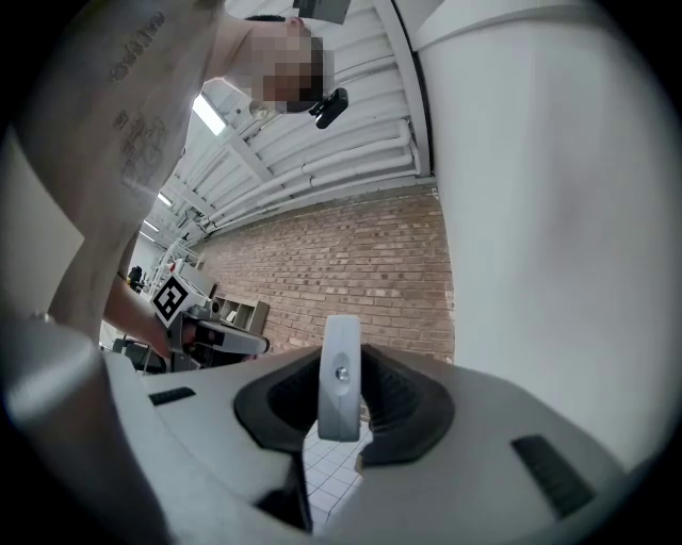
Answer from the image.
Q1. Distance from camera to the point at column 231, row 241: does it exceed 2 metres?
[A] Yes
[B] No
A1. A

Q2. Could you check if the point at column 228, row 152 is closer to the camera than 0.7 metres?
[A] No
[B] Yes
A2. A

Q3. Camera distance of the point at column 363, row 122?
[A] 0.28 metres
[B] 0.57 metres
[C] 1.17 metres
[D] 2.42 metres
A3. C

